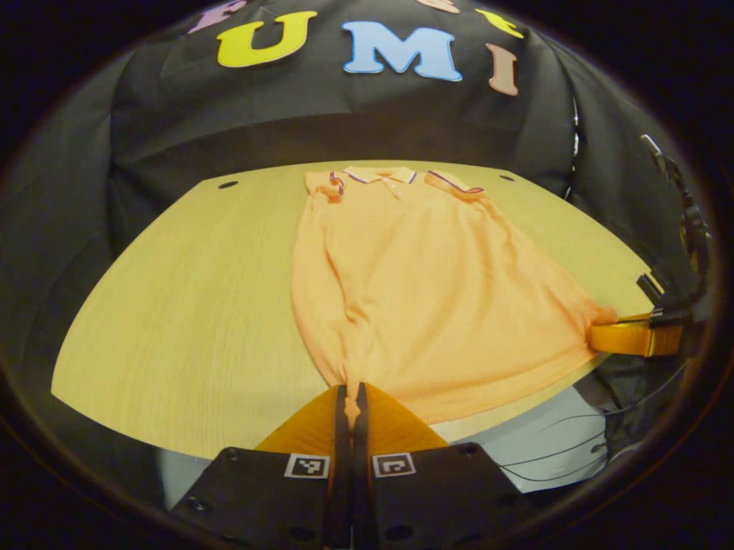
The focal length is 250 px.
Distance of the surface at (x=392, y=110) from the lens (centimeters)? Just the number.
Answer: 60.6
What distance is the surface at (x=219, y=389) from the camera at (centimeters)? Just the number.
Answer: 14.1
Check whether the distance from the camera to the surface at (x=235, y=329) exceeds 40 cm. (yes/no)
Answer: No.
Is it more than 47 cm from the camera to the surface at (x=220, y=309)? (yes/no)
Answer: No.
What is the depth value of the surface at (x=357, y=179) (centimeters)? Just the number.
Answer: 52.1
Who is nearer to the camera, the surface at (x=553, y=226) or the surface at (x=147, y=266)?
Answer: surface at (x=147, y=266)
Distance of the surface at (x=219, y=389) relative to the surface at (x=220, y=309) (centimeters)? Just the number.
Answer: 9.4
